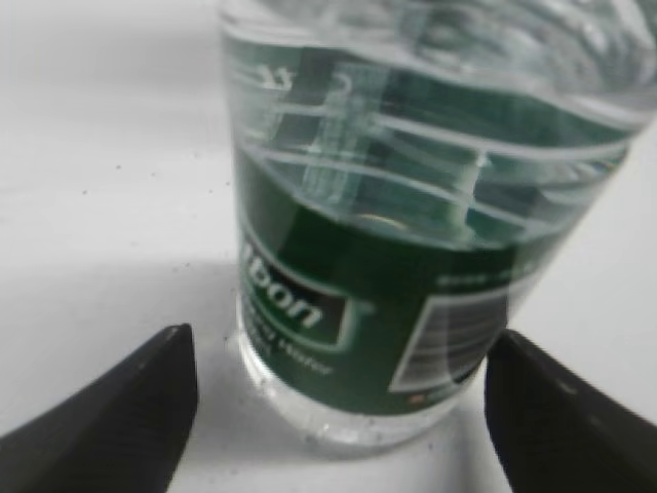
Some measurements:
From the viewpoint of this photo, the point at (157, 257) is 13.0 cm away.
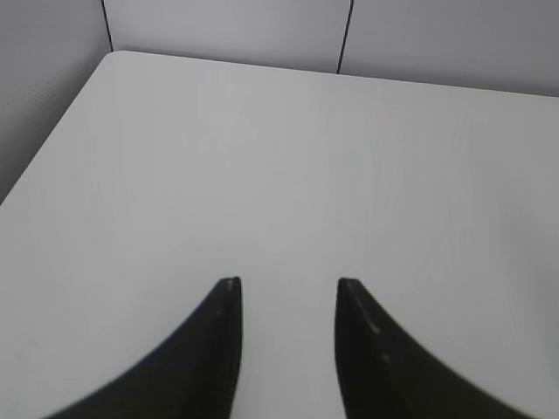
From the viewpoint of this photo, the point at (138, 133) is 48.4 cm away.
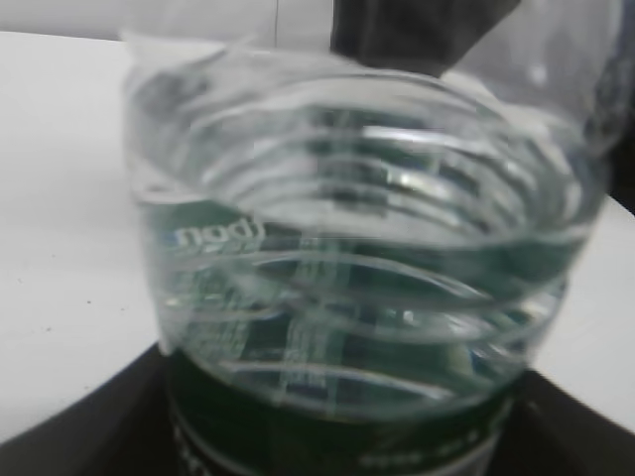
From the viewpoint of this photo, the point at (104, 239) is 17.0 cm away.
